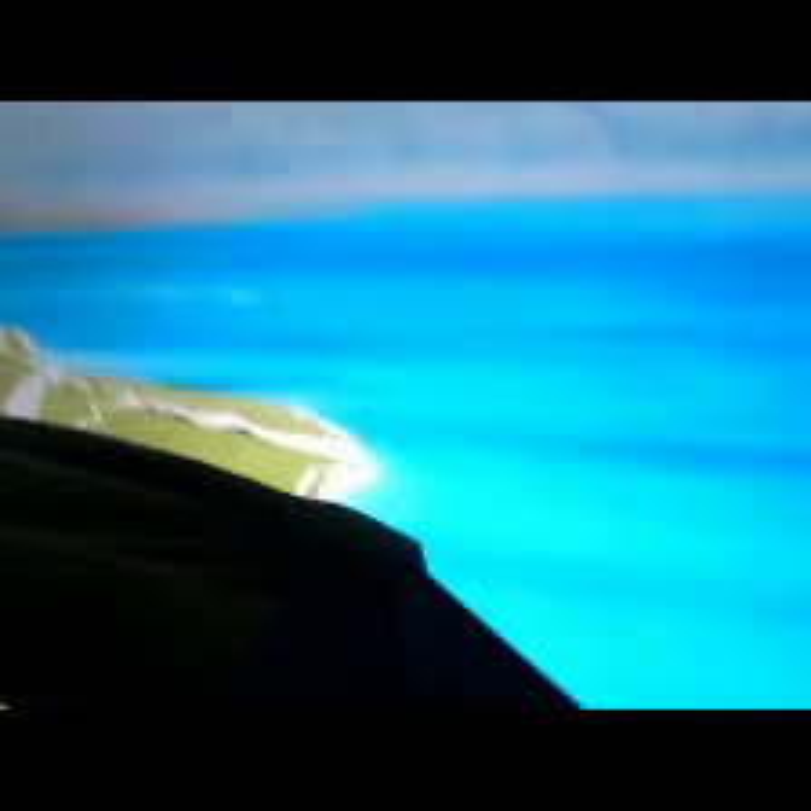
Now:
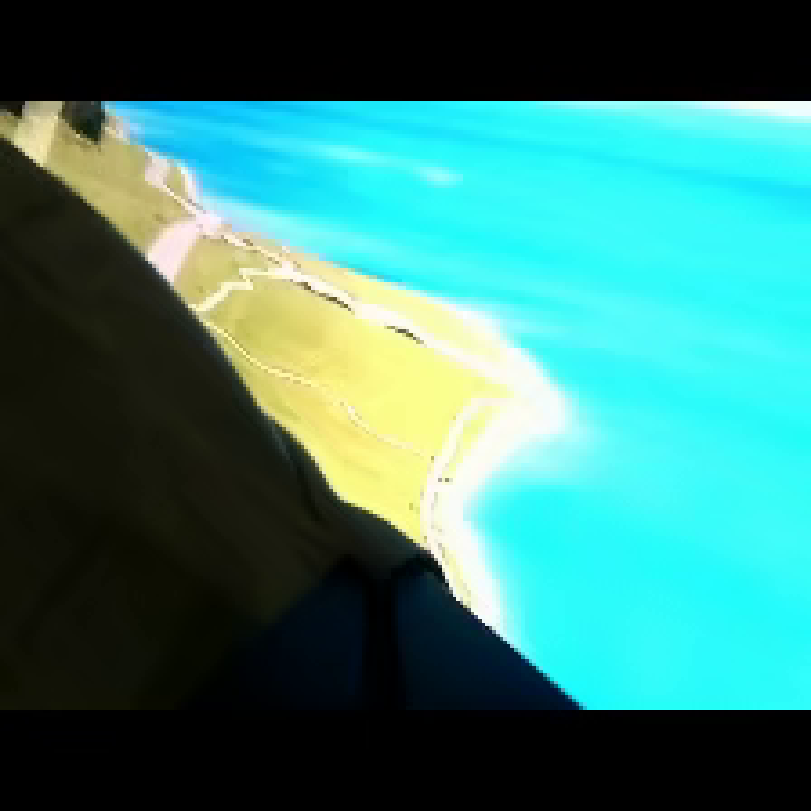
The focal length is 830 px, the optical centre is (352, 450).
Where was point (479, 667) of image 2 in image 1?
on the gripper
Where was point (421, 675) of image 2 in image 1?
on the gripper
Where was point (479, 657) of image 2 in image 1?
on the gripper
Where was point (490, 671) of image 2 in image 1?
on the gripper
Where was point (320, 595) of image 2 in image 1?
on the gripper
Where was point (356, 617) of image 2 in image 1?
on the gripper
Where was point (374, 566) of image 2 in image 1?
on the gripper
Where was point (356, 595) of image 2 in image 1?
on the gripper
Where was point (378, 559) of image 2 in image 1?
on the gripper
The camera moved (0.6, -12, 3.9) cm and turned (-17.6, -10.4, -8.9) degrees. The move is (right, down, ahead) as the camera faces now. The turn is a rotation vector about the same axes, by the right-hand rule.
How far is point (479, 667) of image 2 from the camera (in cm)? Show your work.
Match in image 1: it moves with the camera, so can't triangulate
Estimated depth ≈ 11.2 cm
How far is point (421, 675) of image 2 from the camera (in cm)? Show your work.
Match in image 1: it moves with the camera, so can't triangulate
Estimated depth ≈ 11.1 cm
